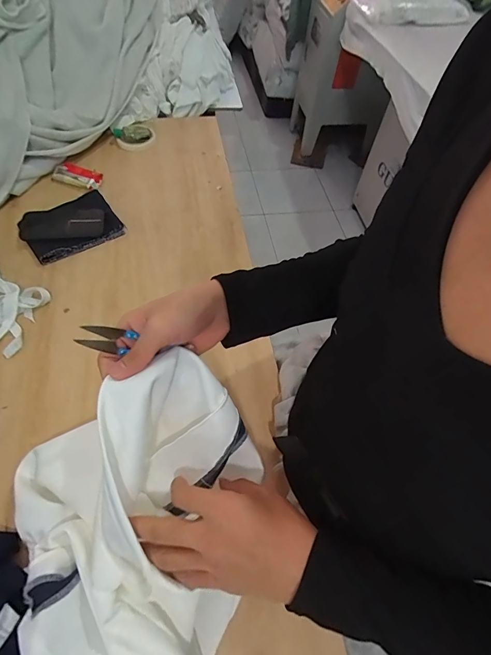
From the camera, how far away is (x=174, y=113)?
0.980 m

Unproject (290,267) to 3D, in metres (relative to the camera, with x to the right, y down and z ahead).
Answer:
(0.056, -0.075, 0.449)

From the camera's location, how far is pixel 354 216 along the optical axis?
7.086ft

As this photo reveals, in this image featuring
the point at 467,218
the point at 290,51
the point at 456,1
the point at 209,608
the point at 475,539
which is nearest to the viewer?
the point at 467,218

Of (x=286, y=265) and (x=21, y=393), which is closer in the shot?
(x=286, y=265)

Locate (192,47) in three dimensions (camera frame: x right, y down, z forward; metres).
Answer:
(-0.139, -0.742, 0.960)

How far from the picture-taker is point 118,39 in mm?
859

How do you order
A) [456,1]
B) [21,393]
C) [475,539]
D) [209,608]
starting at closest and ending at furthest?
1. [475,539]
2. [209,608]
3. [21,393]
4. [456,1]

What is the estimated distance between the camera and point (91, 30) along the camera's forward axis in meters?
0.817

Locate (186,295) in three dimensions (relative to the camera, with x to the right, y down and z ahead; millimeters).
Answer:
(-60, -33, 370)

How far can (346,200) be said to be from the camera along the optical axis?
7.115 ft

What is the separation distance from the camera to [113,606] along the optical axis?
34.0 centimetres

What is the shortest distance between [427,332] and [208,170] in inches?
27.76

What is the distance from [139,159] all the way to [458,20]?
1470 millimetres

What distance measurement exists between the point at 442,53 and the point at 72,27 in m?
1.356

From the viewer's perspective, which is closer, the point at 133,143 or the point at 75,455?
the point at 75,455

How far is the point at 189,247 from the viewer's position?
2.409 ft

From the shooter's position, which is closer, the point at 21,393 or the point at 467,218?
the point at 467,218

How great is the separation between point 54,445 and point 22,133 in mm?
658

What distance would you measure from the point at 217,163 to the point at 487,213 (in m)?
0.791

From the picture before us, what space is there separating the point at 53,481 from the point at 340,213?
82.34 inches

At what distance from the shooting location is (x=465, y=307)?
0.653 feet

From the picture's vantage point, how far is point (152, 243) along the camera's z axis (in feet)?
2.351
